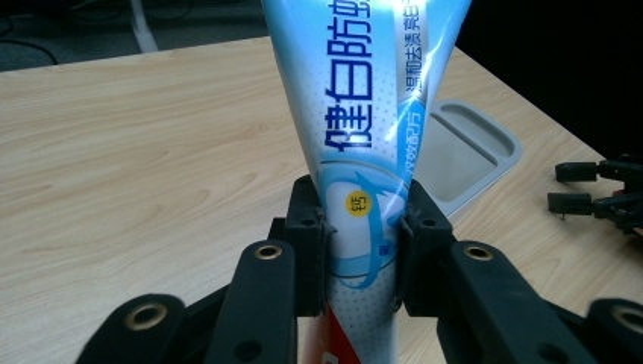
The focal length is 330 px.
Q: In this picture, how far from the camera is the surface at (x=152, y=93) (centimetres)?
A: 37.6
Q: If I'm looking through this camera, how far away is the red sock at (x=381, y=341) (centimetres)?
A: can't see any red sock
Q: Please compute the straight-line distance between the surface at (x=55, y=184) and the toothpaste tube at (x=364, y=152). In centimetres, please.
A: 31.7
